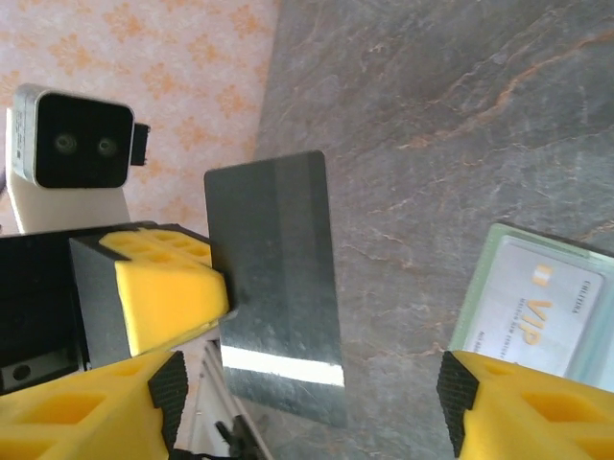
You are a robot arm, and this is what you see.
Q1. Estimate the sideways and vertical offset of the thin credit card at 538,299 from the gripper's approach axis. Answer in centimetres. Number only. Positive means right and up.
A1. [+12.7, -5.6]

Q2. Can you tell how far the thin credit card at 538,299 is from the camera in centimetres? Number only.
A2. 20.9

